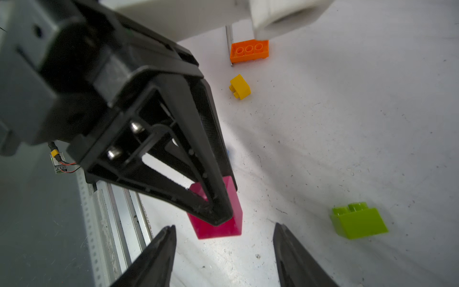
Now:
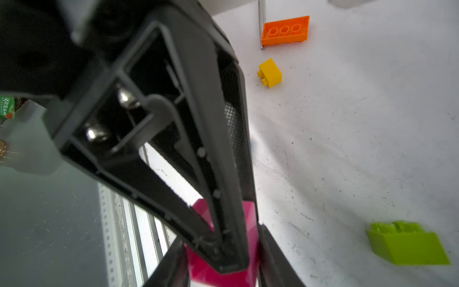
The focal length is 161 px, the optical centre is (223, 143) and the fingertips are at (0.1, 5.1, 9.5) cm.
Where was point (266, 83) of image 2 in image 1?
[237, 96]
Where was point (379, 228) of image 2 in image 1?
[338, 212]
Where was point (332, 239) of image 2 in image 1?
[304, 227]
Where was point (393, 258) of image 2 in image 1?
[348, 234]
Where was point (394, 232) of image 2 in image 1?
[347, 212]
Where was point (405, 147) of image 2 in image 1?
[352, 141]
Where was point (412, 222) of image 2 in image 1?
[360, 202]
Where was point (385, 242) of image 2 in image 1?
[341, 221]
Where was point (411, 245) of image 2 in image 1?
[359, 220]
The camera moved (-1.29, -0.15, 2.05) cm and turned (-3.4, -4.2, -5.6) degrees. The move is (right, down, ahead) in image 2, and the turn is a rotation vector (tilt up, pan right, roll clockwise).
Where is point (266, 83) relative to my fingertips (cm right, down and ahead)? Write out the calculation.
Same point in image 1: (237, 96)
Lens distortion: small, but non-square pixels can throw off triangulation
Depth by eye ≈ 22.9 cm
Right of the camera ≈ 6.1 cm
Down from the camera ≈ -7.9 cm
Offset = (right, down, depth) - fingertips = (6.1, -7.9, 22.9) - (0.1, 5.1, 9.5) = (6.0, -13.0, 13.4) cm
Is that point where the fingertips would close? no
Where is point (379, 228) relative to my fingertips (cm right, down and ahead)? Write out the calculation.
Same point in image 1: (338, 212)
Lens distortion: small
Corrected for the turn = (338, 212) rotated by (3.4, 4.2, 5.6) degrees = (346, 216)
Disparity in x = 346 - 379 = -33 px
Pixels from centre = 346 - 223 = 123 px
Depth = (focal length * move right - pixels from centre * move ahead) / disparity = (161 * (-1.29) - 123 * 2.05) / (-33) = (-207.69 - 252.15) / (-33) = -459.84 / (-33) = 13.9 cm
Right of the camera ≈ 13.5 cm
Down from the camera ≈ 6.9 cm
Offset = (right, down, depth) - fingertips = (13.5, 6.9, 13.9) - (0.1, 5.1, 9.5) = (13.4, 1.8, 4.4) cm
Is that point where the fingertips would close? no
